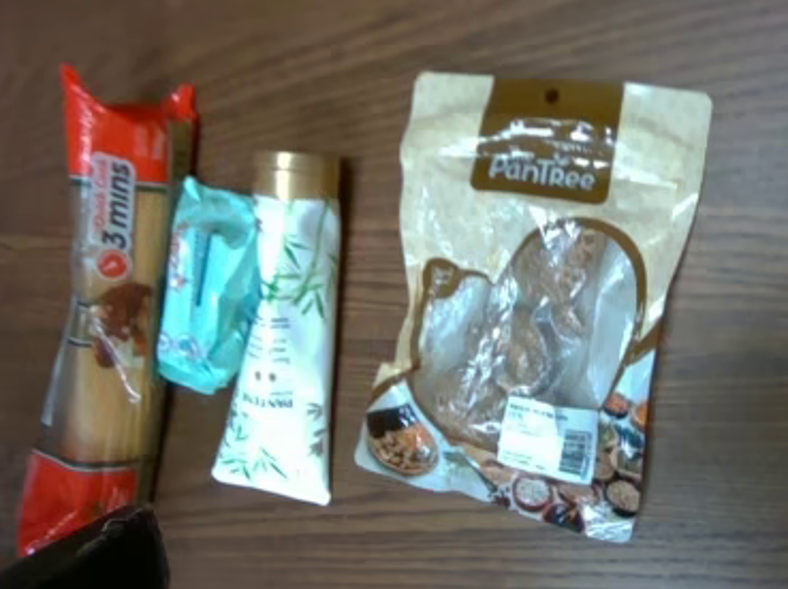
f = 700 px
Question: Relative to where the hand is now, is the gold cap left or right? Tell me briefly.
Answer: Going by the photo, left.

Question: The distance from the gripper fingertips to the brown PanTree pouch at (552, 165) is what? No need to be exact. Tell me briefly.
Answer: 28 cm, roughly.

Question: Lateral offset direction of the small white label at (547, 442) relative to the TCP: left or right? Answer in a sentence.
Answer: I'd say right.

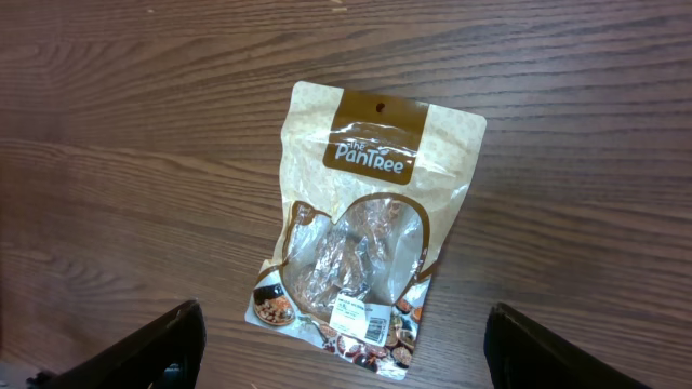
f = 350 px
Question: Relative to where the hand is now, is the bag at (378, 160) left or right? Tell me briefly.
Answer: Going by the photo, right.

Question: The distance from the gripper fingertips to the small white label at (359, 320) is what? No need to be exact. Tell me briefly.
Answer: 21 cm, roughly.

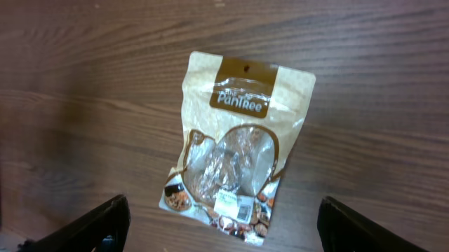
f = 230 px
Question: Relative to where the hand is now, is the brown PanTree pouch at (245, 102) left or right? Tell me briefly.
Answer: Going by the photo, right.

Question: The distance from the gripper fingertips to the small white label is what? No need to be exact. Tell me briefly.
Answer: 21 cm, roughly.

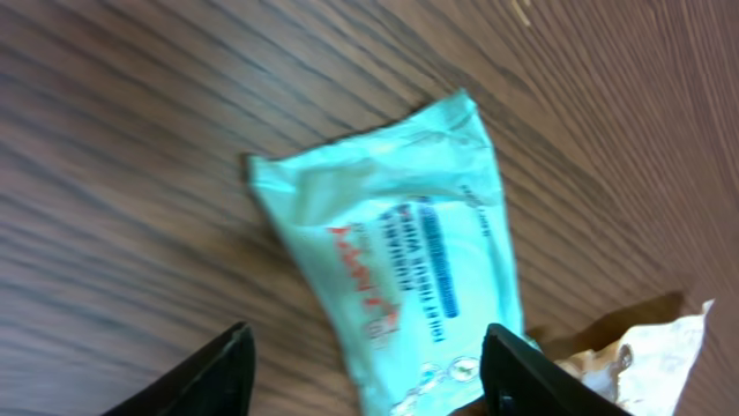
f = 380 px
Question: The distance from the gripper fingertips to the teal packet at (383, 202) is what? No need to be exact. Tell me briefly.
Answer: 5 cm, roughly.

